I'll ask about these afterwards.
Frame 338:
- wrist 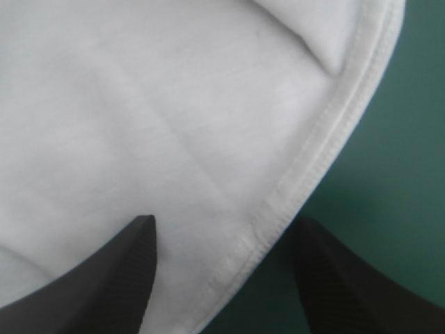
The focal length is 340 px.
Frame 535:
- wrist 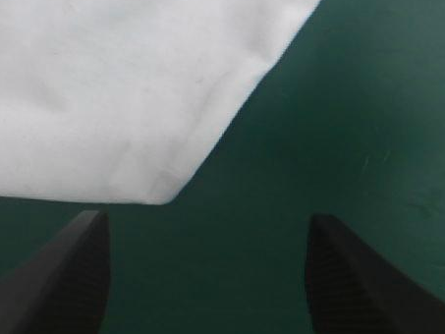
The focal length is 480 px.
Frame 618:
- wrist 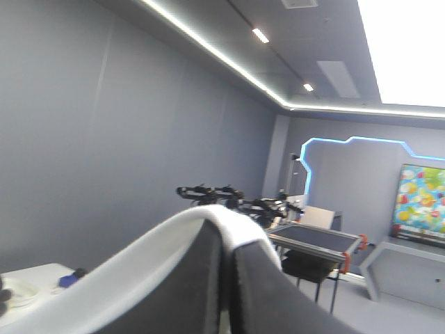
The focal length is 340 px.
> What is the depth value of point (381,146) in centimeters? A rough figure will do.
Its depth is about 334 centimetres.
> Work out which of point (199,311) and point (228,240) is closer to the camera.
The closer one is point (199,311).
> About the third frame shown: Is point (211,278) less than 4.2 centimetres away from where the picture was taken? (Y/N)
N.
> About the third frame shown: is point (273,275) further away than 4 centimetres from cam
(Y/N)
Y.
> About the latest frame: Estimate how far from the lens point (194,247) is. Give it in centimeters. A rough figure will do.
9 centimetres or so.
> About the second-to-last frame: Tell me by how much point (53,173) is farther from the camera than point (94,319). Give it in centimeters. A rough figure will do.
Looks like 8 centimetres.
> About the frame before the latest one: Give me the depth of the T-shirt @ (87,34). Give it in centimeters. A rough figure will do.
It's about 17 centimetres away.
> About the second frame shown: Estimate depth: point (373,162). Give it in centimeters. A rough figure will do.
The camera is 17 centimetres from point (373,162).
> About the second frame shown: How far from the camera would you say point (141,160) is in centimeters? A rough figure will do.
Point (141,160) sits about 19 centimetres away.
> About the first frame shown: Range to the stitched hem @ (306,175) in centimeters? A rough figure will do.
11 centimetres, roughly.
